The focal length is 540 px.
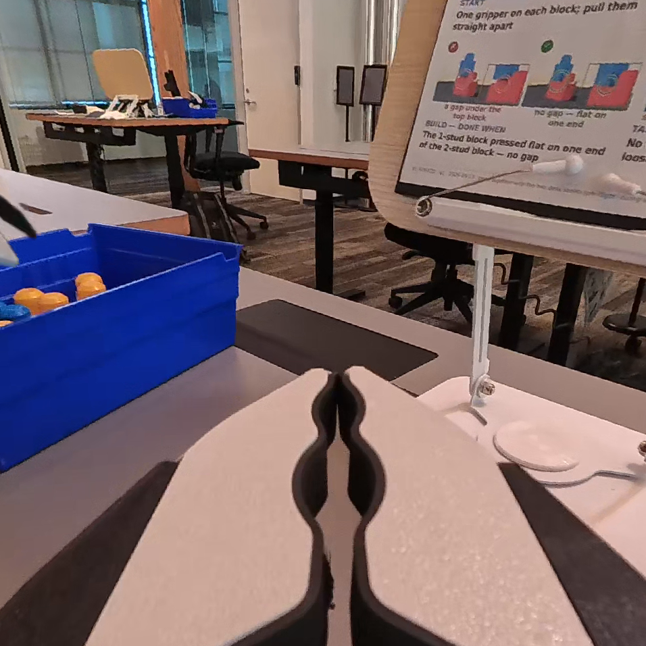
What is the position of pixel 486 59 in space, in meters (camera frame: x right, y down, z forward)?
(0.103, -0.158, 0.367)

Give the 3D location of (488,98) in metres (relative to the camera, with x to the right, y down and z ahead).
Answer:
(0.104, -0.134, 0.363)

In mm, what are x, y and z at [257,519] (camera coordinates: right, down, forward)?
(-10, 31, 80)

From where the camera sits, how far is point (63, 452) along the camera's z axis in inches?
15.55

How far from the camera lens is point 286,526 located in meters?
0.079

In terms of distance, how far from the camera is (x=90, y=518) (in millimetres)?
327

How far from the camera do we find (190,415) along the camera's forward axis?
1.462ft

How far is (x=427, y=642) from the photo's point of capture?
2.37 inches

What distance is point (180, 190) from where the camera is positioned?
3.553 m

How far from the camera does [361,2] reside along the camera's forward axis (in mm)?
5431

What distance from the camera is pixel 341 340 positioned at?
0.599m

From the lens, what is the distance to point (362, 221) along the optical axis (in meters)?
5.071
